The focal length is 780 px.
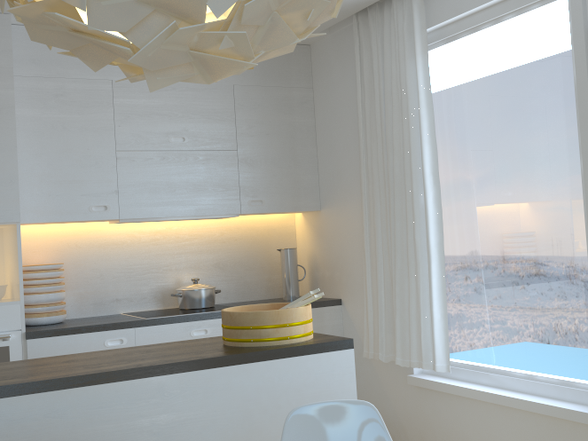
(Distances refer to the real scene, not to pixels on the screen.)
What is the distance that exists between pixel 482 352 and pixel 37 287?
2.56 meters

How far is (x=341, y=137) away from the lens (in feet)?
16.8

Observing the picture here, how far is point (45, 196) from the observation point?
456 centimetres

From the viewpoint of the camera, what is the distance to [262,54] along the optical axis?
1.16 metres

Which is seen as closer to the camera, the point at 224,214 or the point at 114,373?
the point at 114,373

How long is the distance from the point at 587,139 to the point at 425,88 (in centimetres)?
108

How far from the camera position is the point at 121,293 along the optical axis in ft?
16.8

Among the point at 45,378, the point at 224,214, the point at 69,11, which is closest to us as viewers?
the point at 69,11

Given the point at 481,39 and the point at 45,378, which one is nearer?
the point at 45,378

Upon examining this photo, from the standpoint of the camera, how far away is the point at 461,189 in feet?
13.9

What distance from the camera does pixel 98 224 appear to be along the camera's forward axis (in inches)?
200

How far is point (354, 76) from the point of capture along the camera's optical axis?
16.2 feet

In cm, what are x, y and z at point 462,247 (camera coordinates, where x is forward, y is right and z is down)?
(424, 91, 14)

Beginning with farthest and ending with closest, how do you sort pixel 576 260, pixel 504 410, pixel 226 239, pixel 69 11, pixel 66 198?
pixel 226 239, pixel 66 198, pixel 504 410, pixel 576 260, pixel 69 11

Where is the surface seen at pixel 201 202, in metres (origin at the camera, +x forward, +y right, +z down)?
(5.00, -0.59, -0.11)

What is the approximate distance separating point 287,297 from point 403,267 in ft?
4.13

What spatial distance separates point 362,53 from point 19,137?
208 centimetres

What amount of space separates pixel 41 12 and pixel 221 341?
2.47 meters

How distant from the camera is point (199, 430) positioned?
9.27 feet

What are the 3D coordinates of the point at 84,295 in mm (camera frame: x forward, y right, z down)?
(5019, -1334, 474)

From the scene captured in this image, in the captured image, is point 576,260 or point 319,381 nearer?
point 319,381

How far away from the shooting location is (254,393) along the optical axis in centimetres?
293

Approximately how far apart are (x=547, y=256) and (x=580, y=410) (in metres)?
0.72
